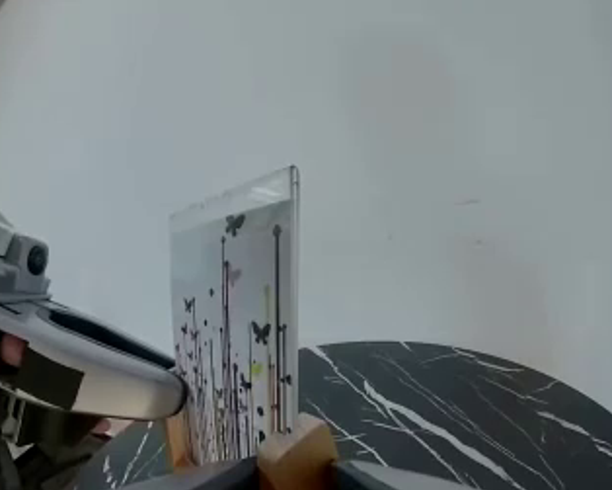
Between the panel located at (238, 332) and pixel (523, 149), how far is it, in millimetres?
Best guess: 589 mm.

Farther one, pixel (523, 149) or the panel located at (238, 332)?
pixel (523, 149)

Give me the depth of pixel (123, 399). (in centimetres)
Estimated at 10.3 cm.

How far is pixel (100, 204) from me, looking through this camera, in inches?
I'd say 33.5 in.

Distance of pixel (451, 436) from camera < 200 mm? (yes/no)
no

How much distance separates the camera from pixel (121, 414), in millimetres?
It's roughly 101 mm from the lens.

